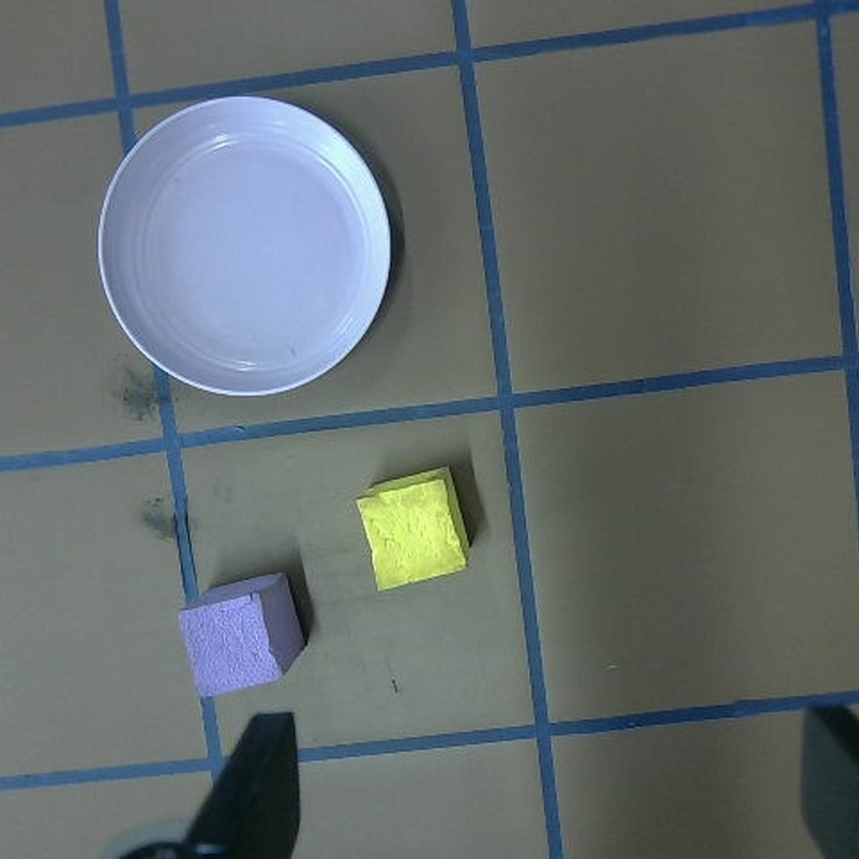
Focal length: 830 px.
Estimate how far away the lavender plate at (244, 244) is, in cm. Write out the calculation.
Physical size ≈ 20.1 cm
Edge pixels: (244, 97), (244, 396)
Apparent size = 396 - 97 = 299 px
Distance = focal length * physical size / apparent size = 830 * 20.1 / 299 = 55.8 cm
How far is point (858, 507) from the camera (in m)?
0.58
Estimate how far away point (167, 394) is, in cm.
59.0
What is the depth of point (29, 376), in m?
0.59
